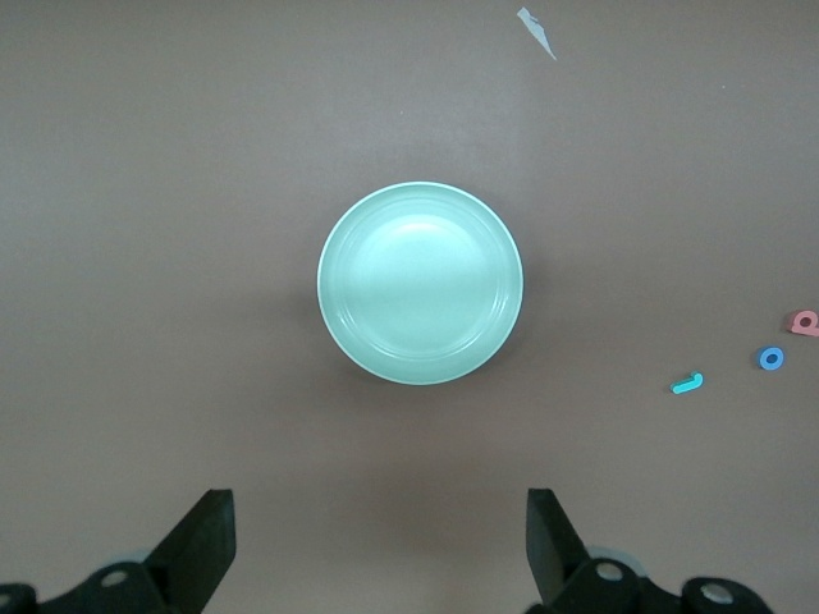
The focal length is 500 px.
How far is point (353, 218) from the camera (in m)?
0.47
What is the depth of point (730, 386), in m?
0.52
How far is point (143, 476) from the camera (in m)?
0.55
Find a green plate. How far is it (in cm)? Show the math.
Location: (422, 271)
Endpoints: (318, 283), (522, 283)
Size in the image = 522 − 318 = 204 px
Actual size ≈ 19.8 cm
Depth = focal length × actual size ÷ size in the image = 500 × 19.8 ÷ 204 = 48.5 cm
